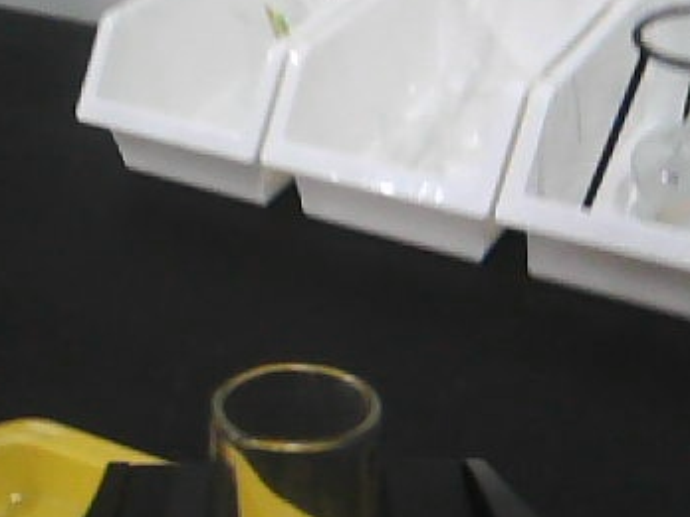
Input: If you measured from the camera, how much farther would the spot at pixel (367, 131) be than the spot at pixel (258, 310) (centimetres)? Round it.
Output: approximately 11 cm
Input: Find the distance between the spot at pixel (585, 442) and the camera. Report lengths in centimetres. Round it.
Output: approximately 48 cm
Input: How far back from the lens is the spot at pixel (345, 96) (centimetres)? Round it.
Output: approximately 66 cm
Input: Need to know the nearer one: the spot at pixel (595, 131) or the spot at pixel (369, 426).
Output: the spot at pixel (369, 426)
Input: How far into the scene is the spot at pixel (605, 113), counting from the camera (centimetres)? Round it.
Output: approximately 59 cm
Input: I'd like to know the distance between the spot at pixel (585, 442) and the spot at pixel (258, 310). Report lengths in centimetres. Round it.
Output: approximately 20 cm
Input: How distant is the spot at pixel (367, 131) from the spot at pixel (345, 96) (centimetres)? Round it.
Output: approximately 4 cm
